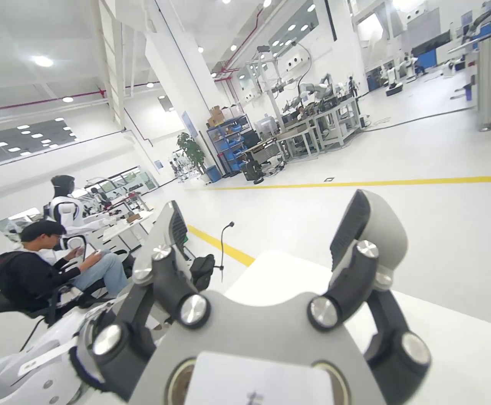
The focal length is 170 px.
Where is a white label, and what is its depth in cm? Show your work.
Location: (222, 379)
Endpoints: (191, 378), (329, 378)
Apparent size = 329 − 191 = 138 px
Actual size ≈ 3.5 cm
Distance = focal length × actual size / apparent size = 170 × 3.5 / 138 = 4.3 cm
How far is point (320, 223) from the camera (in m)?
1.693
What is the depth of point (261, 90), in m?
4.011
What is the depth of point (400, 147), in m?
2.424
